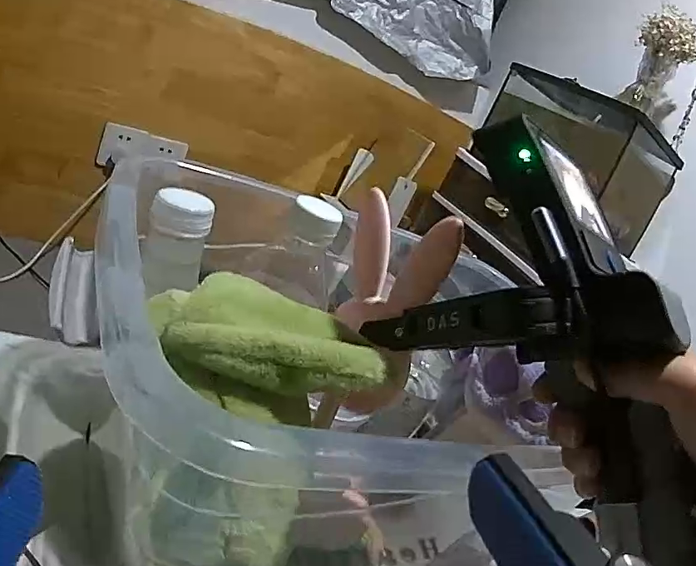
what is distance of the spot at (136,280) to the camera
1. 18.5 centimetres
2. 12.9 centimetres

1

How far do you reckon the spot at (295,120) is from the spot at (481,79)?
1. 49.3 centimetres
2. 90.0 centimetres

1

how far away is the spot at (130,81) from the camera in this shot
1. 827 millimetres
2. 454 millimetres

1

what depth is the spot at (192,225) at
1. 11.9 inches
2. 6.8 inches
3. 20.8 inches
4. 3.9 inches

1

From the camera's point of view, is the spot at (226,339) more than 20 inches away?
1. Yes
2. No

2

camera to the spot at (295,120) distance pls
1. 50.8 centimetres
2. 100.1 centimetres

2

